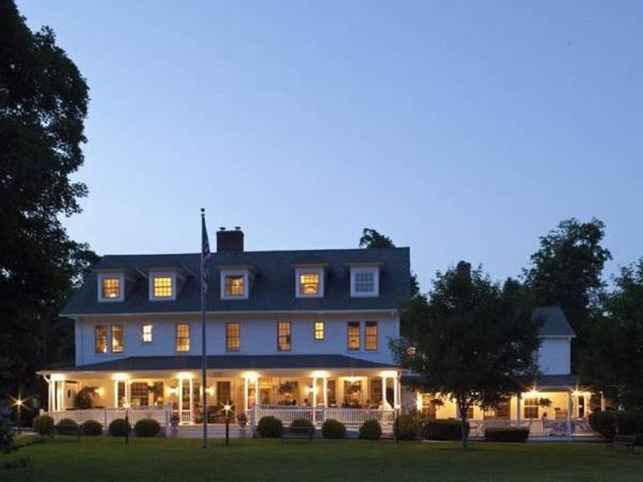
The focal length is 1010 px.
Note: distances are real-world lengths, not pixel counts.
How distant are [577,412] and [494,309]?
16854 millimetres

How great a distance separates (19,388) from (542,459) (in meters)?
33.9

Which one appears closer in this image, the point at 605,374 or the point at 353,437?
the point at 605,374

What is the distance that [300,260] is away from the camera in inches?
2018

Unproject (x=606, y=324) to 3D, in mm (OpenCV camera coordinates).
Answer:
(9929, 2923, 35281)

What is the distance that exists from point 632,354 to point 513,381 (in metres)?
4.90

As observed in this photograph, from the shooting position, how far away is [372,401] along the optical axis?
49344 millimetres

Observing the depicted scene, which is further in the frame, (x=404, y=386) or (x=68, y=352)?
(x=68, y=352)

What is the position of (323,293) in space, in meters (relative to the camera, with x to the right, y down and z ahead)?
(0.08, 2.61, 50.38)

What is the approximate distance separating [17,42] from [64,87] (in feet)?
6.55

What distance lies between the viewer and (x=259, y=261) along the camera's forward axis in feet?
179

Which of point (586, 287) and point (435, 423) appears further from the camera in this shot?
point (586, 287)

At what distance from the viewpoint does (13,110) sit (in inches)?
771

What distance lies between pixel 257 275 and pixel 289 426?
11670mm

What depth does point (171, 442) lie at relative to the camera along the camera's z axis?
131 ft

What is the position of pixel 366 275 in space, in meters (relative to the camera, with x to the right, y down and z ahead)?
(2.24, 1.70, 50.38)

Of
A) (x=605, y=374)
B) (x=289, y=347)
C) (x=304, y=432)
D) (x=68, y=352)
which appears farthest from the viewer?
(x=68, y=352)

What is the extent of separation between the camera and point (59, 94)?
2067cm

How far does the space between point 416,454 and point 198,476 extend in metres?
11.6

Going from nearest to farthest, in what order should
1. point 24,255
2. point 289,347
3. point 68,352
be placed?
1. point 24,255
2. point 289,347
3. point 68,352

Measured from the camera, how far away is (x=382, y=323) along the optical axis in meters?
49.2

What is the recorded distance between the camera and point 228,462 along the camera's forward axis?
97.7 ft

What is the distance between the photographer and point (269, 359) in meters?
48.7
